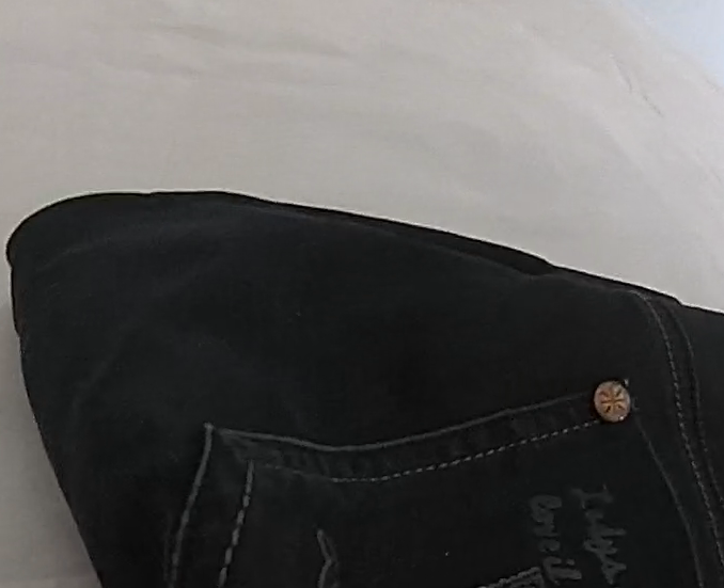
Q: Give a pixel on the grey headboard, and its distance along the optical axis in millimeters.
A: I can't tell, because I don't see any grey headboard.
Q: Range to the black jeans at <382, 406>? (Unit: millimeters) A rough figure will do.
A: Approximately 137 mm
